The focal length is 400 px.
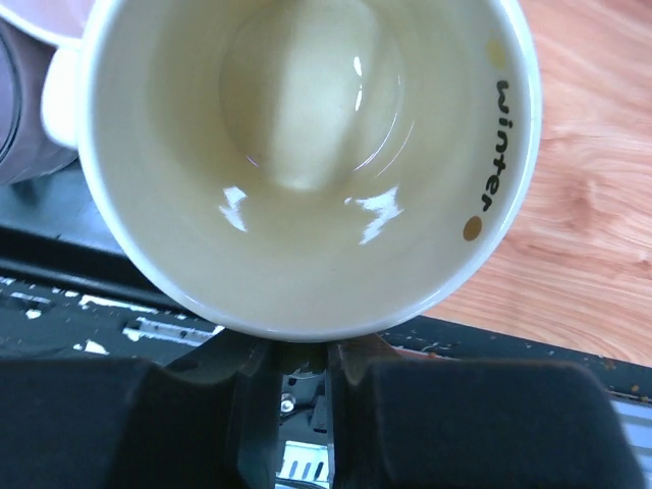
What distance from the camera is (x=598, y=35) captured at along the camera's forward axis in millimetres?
267

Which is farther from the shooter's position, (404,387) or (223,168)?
(223,168)

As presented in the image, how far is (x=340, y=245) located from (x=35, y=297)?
236 mm

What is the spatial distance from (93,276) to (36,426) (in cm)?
23.6

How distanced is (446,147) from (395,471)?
9.3 cm

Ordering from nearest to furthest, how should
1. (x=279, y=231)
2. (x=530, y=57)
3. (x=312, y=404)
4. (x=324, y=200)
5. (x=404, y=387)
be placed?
(x=404, y=387)
(x=530, y=57)
(x=279, y=231)
(x=324, y=200)
(x=312, y=404)

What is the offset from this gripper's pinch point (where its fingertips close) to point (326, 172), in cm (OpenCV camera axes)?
(0.8, -4.7, 1.1)

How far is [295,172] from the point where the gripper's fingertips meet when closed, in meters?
0.05

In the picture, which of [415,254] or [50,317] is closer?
[415,254]

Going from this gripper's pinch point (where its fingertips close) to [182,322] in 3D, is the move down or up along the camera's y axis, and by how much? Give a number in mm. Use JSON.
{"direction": "down", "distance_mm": 36}

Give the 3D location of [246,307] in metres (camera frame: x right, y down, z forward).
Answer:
(-0.018, 0.015, 0.092)

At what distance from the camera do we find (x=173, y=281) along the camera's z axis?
0.273 feet

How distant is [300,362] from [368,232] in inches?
1.66

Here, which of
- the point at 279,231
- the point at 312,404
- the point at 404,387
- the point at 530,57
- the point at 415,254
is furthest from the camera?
the point at 312,404

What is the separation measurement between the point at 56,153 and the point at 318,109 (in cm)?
13.7

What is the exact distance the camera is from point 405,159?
130 mm

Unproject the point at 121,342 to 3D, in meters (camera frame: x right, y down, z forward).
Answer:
(-0.138, 0.069, 0.269)

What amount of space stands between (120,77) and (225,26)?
0.211 ft

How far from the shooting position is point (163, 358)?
10.89 inches

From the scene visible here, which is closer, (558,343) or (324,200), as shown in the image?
(324,200)

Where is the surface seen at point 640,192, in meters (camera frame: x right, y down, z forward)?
(0.245, -0.038, 0.302)

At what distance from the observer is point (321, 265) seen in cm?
11.2

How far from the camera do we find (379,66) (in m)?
0.15

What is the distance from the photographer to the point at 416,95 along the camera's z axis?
0.13m

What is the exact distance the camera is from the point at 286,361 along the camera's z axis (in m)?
0.11

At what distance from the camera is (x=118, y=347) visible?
0.27 metres

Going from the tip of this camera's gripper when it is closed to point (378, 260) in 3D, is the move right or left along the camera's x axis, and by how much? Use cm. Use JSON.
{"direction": "right", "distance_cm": 2.1}
